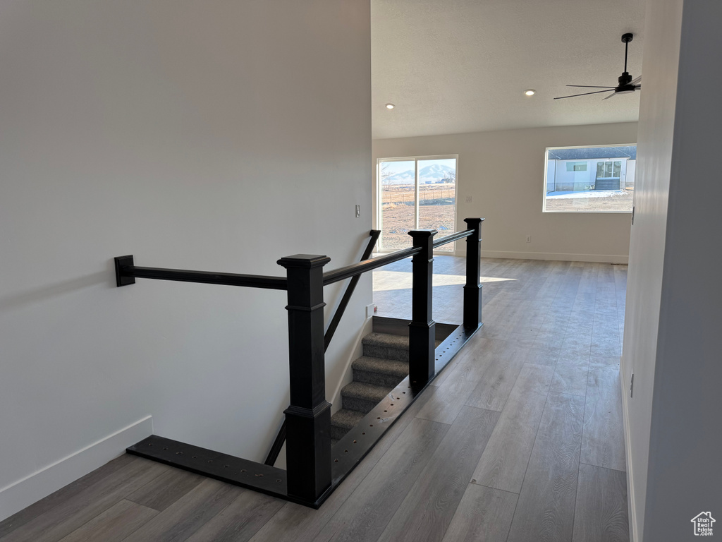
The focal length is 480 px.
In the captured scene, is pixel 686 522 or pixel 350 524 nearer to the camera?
pixel 686 522

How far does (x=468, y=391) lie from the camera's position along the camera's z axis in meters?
2.62

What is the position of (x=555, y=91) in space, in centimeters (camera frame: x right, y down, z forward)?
(264, -244, 653)

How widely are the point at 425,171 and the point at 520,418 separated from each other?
285 inches

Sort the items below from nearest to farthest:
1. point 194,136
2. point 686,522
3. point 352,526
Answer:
point 686,522
point 352,526
point 194,136

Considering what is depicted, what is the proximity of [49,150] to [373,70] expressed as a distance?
5.18 m

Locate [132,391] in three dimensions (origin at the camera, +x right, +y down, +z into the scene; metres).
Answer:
(-0.99, 0.52, 2.08)

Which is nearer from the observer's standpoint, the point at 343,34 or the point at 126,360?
the point at 126,360

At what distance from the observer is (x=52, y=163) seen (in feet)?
5.68

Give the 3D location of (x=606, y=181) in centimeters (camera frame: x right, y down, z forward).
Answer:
(404, -148, 791)

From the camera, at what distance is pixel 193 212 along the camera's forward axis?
7.79 feet

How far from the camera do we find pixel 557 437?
6.98 feet

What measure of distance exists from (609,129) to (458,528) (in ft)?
25.5

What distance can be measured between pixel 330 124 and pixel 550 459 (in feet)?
8.63

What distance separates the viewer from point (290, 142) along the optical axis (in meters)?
3.10

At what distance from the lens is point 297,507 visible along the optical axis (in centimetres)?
165

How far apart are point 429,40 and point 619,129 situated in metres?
4.03

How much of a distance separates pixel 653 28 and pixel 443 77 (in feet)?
15.7

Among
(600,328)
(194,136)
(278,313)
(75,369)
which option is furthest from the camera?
(600,328)

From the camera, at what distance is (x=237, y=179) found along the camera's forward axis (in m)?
2.67

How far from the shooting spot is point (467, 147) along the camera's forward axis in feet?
28.1

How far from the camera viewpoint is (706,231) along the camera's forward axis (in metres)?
0.99

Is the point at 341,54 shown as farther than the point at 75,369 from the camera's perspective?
Yes
